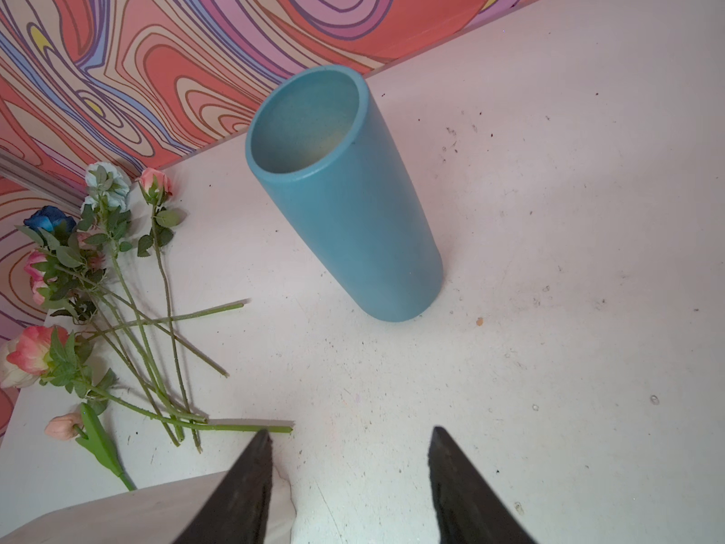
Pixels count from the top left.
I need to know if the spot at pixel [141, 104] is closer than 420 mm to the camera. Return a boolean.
False

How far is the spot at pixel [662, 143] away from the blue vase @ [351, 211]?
329 mm

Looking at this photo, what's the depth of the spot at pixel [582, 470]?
239 mm

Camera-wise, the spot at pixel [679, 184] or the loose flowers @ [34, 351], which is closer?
The spot at pixel [679, 184]

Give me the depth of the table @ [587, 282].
282 mm

